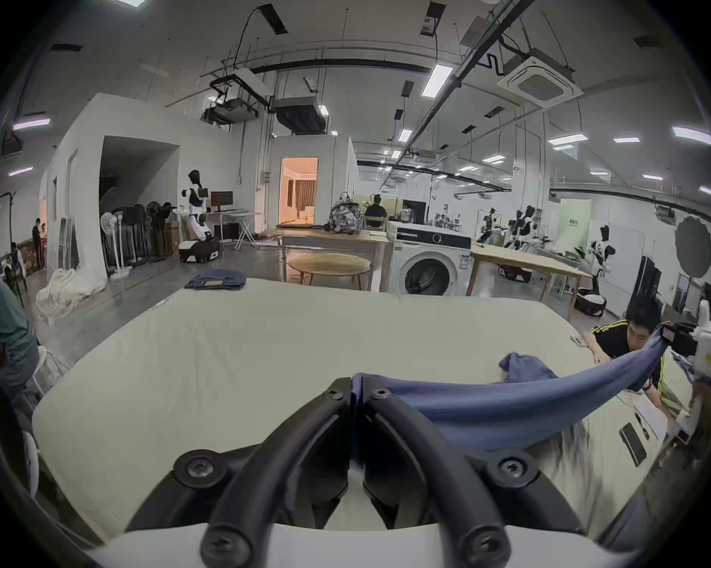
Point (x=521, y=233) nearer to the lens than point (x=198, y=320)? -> No
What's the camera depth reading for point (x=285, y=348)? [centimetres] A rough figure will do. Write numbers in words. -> Fifty-six centimetres
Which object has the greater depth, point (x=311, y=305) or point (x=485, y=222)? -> Point (x=485, y=222)
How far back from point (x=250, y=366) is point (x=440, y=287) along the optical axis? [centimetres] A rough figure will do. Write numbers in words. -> One hundred twelve centimetres
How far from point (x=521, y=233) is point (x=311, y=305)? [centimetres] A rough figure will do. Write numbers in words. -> Four hundred forty-nine centimetres
